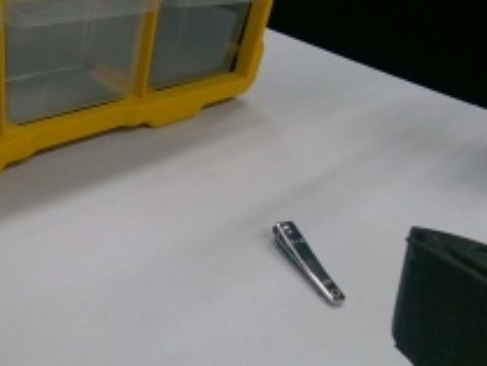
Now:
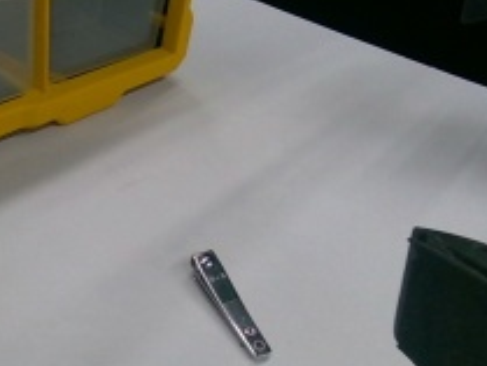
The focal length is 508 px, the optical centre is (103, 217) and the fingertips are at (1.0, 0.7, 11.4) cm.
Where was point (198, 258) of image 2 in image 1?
[281, 225]
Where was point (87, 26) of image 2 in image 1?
[176, 50]
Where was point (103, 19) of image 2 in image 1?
[187, 46]
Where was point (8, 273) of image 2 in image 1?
[118, 231]
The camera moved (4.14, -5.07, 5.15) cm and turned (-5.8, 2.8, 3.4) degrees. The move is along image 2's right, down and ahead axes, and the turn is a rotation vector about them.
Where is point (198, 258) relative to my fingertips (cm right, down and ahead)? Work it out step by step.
Match in image 1: (281, 225)
Lens distortion: small
With the camera's turn undone = (281, 225) rotated by (5.8, -2.8, -3.4) degrees = (253, 164)
Disparity in y = 164 − 258 = -94 px
Pixels from centre = 164 − 217 = -53 px
Depth = (focal length × move down − pixels from centre × move ahead) ÷ disparity = (508 × (-5.07) − (-53) × 5.15) ÷ (-94) = (-2575.56 − (-272.95)) ÷ (-94) = -2302.61 ÷ (-94) = 24.5 cm
Right of the camera = (x − centre x) × depth ÷ focal length = (198 − 103) × 24.5 ÷ 508 = 4.6 cm
Down from the camera = (y − centre y) × depth ÷ focal length = (258 − 217) × 24.5 ÷ 508 = 2.0 cm
Offset = (right, down, depth) − fingertips = (4.6, 2.0, 24.5) − (1.0, 0.7, 11.4) = (3.6, 1.3, 13.1) cm
Between the fingers? no
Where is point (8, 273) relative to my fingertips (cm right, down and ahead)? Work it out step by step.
Match in image 1: (118, 231)
Lens distortion: small
With the camera's turn undone = (118, 231) rotated by (5.8, -2.8, -3.4) degrees = (92, 179)
Disparity in y = 179 − 273 = -94 px
Pixels from centre = 179 − 217 = -38 px
Depth = (focal length × move down − pixels from centre × move ahead) ÷ disparity = (508 × (-5.07) − (-38) × 5.15) ÷ (-94) = (-2575.56 − (-195.7)) ÷ (-94) = -2379.86 ÷ (-94) = 25.3 cm
Right of the camera = (x − centre x) × depth ÷ focal length = (8 − 103) × 25.3 ÷ 508 = -4.7 cm
Down from the camera = (y − centre y) × depth ÷ focal length = (273 − 217) × 25.3 ÷ 508 = 2.8 cm
Offset = (right, down, depth) − fingertips = (-4.7, 2.8, 25.3) − (1.0, 0.7, 11.4) = (-5.7, 2.1, 13.9) cm
Between the fingers? no
